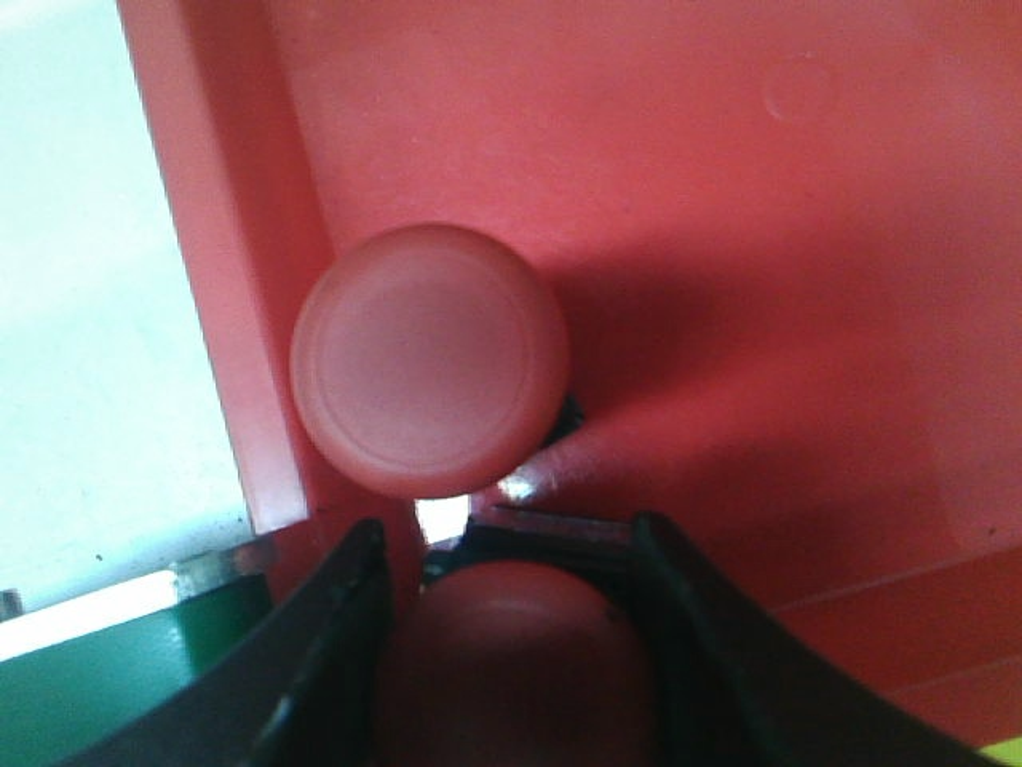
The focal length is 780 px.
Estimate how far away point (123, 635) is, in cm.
11.6
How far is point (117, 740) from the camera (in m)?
0.07
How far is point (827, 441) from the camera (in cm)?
17.4
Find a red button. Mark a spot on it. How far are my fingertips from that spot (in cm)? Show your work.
Where the fingertips would meet: at (526, 581), depth ≈ 11.7 cm
Red button: at (431, 344), depth ≈ 10.6 cm
Forward = object depth − fingertip depth = 10.6 − 11.7 = -1.1 cm
Right of the fingertips ≈ -1.3 cm
Down from the fingertips ≈ -3.5 cm
Distance = √(forward² + right² + down²) = √((-1.1)² + (-1.3)² + (-3.5)²) = 3.9 cm
